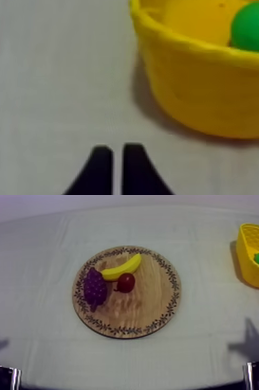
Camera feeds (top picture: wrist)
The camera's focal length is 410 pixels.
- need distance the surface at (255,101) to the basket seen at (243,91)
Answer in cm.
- Roughly 1.4 centimeters
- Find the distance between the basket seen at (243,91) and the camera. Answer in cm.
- Roughly 26.2 centimeters
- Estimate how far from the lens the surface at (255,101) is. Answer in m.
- Roughly 0.268 meters
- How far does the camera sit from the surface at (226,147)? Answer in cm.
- Roughly 31.6 centimeters
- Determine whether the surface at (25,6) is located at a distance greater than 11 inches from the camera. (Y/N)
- Y
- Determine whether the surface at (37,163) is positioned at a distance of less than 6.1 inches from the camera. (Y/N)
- N
